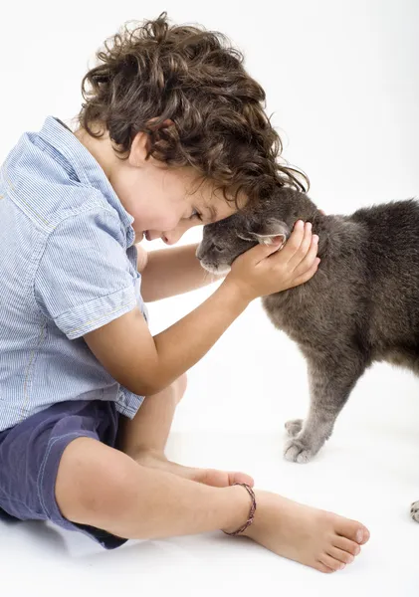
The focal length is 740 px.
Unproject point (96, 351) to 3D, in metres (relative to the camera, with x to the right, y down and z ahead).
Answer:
(-0.20, 0.09, 1.31)

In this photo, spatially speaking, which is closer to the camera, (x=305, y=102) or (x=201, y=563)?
(x=201, y=563)

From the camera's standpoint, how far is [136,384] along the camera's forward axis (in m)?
1.35

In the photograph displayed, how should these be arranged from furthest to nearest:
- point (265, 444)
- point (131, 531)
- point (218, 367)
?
1. point (218, 367)
2. point (265, 444)
3. point (131, 531)

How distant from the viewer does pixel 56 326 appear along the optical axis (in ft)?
4.35

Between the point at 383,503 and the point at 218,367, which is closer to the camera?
the point at 383,503

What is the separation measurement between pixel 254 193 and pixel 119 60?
364 millimetres

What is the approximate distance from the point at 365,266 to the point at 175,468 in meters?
0.60

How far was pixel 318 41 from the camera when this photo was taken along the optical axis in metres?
2.37

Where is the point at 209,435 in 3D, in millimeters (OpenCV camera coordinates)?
(0, 317, 1710)

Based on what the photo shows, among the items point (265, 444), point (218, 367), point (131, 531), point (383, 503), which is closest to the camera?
point (131, 531)

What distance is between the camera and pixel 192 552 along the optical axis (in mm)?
1219

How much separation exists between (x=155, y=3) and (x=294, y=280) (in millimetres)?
1219

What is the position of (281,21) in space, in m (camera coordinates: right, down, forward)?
(0.23, -0.89, 2.36)

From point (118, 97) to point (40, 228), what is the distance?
1.03 feet

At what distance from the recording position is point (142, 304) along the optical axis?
1570mm

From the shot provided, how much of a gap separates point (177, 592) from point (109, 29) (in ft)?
5.77

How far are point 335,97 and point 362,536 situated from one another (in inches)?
62.3

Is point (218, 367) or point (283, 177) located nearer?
point (283, 177)

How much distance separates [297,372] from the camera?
2.05 meters

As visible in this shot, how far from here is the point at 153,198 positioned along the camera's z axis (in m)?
1.38

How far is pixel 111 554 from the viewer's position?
3.98 ft

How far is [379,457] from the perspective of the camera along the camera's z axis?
1.61 metres
